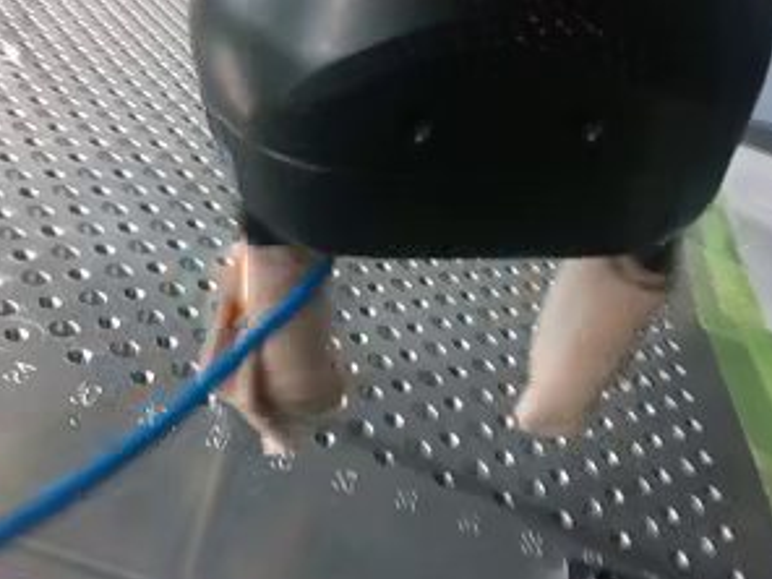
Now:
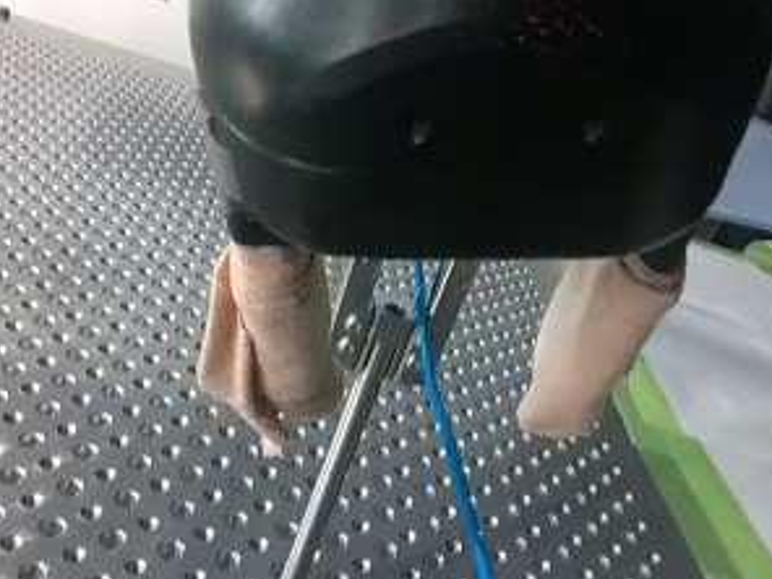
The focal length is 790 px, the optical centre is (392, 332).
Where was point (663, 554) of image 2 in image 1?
[706, 425]
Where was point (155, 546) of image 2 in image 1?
[133, 311]
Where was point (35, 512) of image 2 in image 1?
[23, 264]
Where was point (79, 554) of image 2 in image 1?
[55, 302]
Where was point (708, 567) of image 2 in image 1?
[758, 444]
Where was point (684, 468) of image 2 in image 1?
[757, 357]
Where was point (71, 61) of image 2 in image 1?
out of view
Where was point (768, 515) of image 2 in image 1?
out of view
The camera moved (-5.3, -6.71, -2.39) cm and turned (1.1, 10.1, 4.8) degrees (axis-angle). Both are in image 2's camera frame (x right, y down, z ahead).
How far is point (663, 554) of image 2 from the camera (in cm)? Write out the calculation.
Match in image 1: (706, 425)
Lens distortion: small
Corrected for the turn = (706, 425) rotated by (-1.1, -10.1, -4.8) degrees = (561, 416)
Parallax in y = 416 - 554 = -138 px
Pixels from centre = 416 - 332 = 84 px
Depth = (focal length * move down - pixels from centre * move ahead) / parallax = (790 * (-6.71) - 84 * (-2.39)) / (-138) = (-5300.9 - (-200.76)) / (-138) = -5100.14 / (-138) = 37.0 cm
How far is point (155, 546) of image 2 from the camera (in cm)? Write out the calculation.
Match in image 1: (133, 311)
Lens distortion: small
Corrected for the turn = (133, 311) rotated by (-1.1, -10.1, -4.8) degrees = (-33, 355)
Parallax in y = 355 - 546 = -191 px
Pixels from centre = 355 - 332 = 23 px
Depth = (focal length * move down - pixels from centre * move ahead) / parallax = (790 * (-6.71) - 23 * (-2.39)) / (-191) = (-5300.9 - (-54.97)) / (-191) = -5245.93 / (-191) = 27.5 cm
